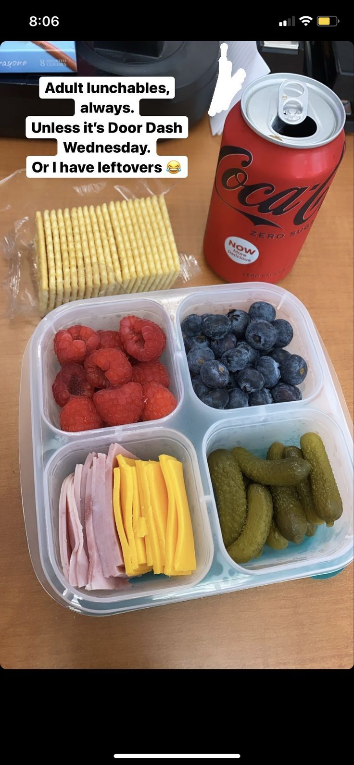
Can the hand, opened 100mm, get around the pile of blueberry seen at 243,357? yep
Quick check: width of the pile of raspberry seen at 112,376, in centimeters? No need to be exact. 6
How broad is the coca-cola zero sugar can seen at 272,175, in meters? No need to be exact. 0.06
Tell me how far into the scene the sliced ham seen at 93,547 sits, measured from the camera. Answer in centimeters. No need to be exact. 31
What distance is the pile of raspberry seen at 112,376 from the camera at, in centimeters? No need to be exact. 34
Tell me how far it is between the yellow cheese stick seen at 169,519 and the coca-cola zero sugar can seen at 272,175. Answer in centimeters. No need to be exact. 18
